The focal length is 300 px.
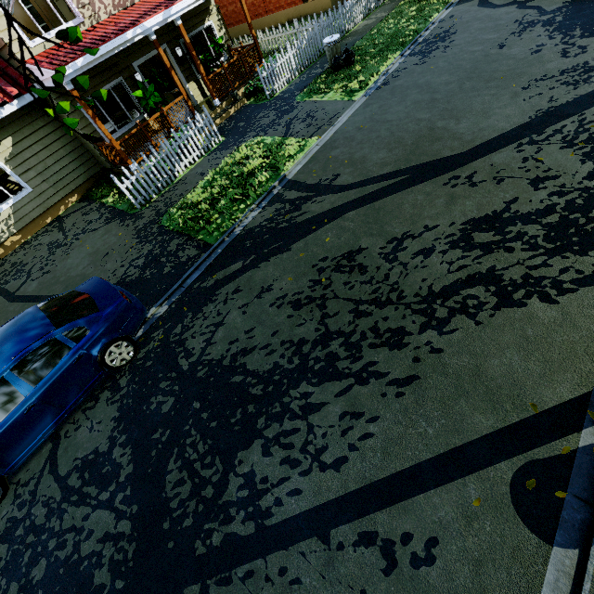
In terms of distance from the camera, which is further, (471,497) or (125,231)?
(125,231)

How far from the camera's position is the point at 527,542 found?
8.80 feet

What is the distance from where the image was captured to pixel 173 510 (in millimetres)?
3803

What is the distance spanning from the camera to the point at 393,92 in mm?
9031

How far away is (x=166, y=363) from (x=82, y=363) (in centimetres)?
132

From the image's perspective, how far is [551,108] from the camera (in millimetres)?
6184

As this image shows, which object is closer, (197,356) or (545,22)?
(197,356)

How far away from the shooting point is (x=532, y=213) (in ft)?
15.6

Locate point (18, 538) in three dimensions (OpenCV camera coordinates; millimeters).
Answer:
(-4009, 3476, 4270)

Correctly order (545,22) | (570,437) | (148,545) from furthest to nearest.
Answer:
(545,22)
(148,545)
(570,437)

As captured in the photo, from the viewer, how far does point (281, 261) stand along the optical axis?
238 inches

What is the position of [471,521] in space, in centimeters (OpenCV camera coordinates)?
(169, 217, 287)

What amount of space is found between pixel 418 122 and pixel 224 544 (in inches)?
362

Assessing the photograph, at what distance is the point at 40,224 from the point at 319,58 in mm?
13468

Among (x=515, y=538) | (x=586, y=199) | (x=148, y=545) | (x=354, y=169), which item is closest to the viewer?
(x=515, y=538)

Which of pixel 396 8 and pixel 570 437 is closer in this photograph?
pixel 570 437

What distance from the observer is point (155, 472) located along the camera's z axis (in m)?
4.19

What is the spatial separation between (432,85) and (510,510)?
9.99 m

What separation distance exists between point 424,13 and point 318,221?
1276cm

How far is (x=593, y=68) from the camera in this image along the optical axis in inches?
258

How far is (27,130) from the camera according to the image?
10195 millimetres

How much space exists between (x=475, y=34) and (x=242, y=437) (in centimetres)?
1349

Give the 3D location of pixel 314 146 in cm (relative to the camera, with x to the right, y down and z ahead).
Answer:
(50, -439, 864)
